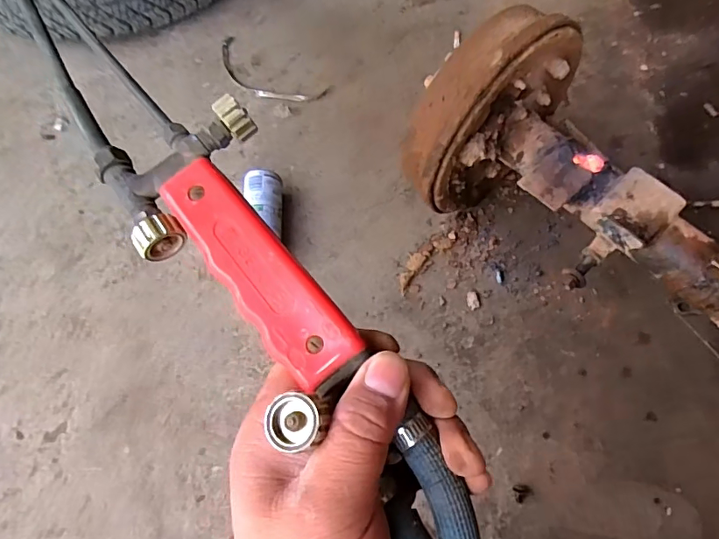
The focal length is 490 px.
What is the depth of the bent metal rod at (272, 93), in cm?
98.6
